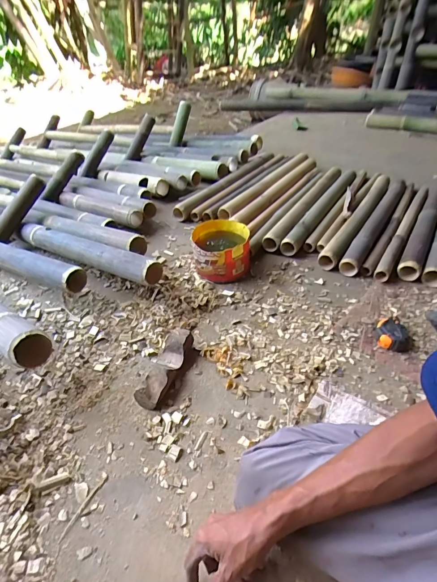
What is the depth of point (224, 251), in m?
0.874
